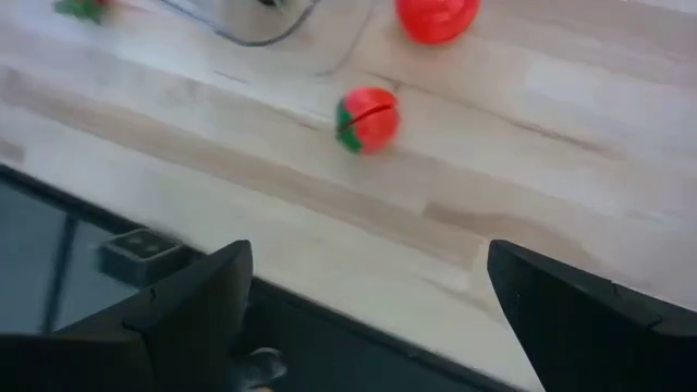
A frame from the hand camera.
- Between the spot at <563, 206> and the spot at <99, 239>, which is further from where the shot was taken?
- the spot at <99, 239>
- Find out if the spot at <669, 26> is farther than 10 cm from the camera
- yes
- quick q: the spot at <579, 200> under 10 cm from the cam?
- no
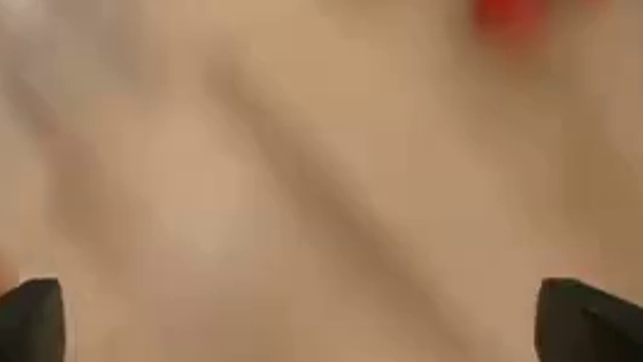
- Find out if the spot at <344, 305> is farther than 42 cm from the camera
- no
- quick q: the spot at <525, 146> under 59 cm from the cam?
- yes
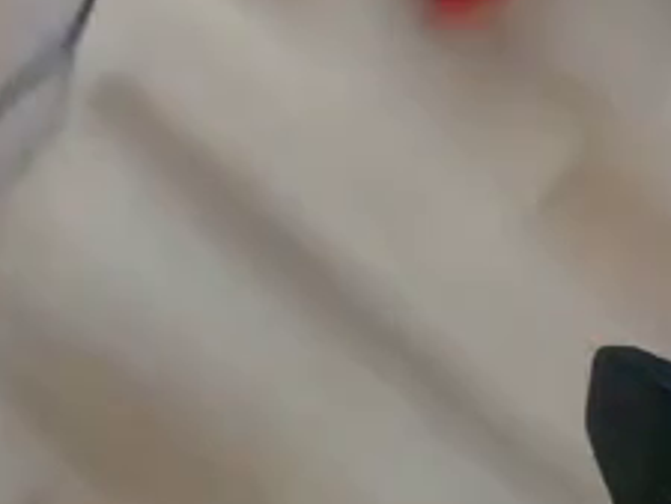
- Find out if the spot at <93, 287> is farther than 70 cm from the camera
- no
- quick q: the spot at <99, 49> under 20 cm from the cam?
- no
